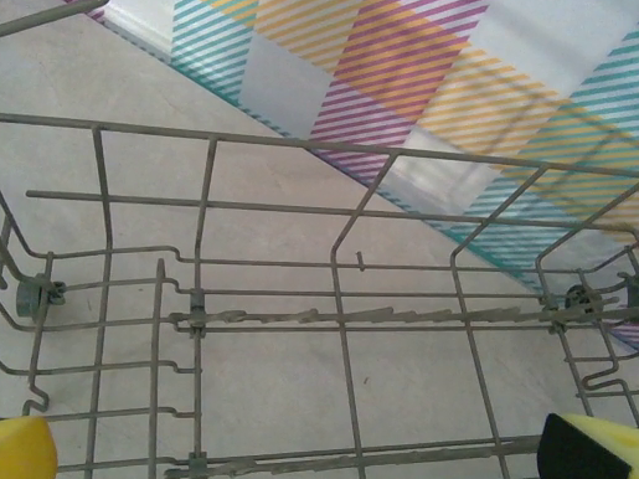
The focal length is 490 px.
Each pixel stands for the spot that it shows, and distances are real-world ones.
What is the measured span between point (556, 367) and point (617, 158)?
191 millimetres

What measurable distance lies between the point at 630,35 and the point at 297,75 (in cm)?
26.6

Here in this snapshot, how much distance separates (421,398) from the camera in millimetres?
400

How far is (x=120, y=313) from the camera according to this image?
0.37 m

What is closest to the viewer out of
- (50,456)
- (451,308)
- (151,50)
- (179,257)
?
(50,456)

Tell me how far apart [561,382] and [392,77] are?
31.2 centimetres

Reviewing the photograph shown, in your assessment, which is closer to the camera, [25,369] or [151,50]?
[25,369]

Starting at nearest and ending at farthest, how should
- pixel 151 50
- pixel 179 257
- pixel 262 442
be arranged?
pixel 262 442, pixel 179 257, pixel 151 50

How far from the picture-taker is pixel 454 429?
0.39 meters

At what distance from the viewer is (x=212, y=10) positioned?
0.47 meters

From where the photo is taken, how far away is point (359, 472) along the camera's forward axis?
349 millimetres

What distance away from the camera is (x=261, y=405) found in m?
0.36

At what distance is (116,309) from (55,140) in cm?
17.6

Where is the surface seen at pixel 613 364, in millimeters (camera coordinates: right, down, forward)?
(253, 108, 429)

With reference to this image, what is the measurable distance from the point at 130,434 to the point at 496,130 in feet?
1.23

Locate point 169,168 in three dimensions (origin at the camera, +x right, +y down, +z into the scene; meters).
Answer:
(-0.140, -0.066, 0.449)

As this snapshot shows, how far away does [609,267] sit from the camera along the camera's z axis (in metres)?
0.46

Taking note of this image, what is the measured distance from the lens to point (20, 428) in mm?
79

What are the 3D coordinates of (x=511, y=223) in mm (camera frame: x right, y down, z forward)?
(185, -14, 481)

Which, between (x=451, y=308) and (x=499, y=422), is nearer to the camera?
(x=499, y=422)

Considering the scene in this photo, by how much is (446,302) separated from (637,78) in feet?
0.73

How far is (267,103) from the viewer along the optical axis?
1.689 ft

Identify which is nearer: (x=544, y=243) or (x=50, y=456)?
(x=50, y=456)
